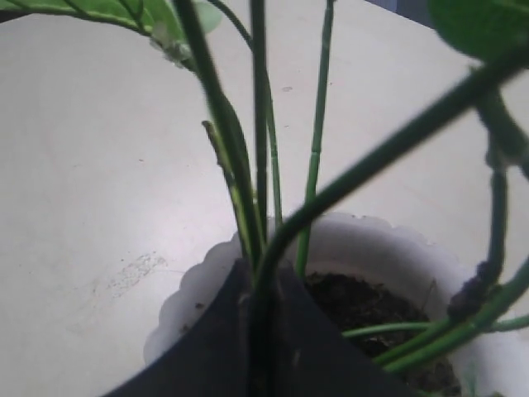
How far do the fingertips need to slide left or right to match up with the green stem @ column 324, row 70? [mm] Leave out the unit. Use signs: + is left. -56
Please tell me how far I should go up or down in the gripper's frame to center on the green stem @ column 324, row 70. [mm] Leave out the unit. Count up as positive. 37
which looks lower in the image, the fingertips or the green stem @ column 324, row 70 the fingertips
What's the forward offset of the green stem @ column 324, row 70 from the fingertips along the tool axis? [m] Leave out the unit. 0.260
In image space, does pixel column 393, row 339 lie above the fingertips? no
